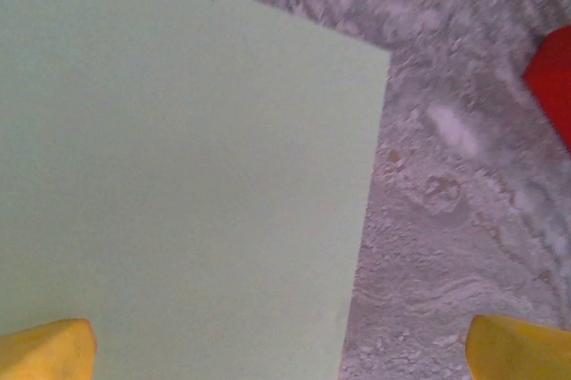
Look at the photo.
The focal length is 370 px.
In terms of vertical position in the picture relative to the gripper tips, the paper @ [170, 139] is further up.
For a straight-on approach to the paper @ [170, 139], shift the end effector 3 centimeters to the left and 4 centimeters up.
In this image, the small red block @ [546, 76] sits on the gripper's right.
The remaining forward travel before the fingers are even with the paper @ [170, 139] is 3 centimeters.
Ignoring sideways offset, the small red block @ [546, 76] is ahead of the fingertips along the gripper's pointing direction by 10 centimeters.
